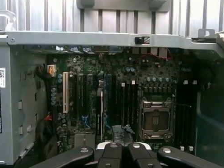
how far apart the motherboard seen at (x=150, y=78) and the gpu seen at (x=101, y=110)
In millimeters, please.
~134 mm

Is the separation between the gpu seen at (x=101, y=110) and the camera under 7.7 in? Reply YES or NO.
NO

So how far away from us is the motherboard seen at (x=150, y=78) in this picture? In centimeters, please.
~38 cm

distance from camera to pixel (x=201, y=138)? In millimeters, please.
~380 mm

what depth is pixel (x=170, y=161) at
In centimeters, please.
~10 cm

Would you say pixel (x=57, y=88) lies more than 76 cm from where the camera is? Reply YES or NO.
NO

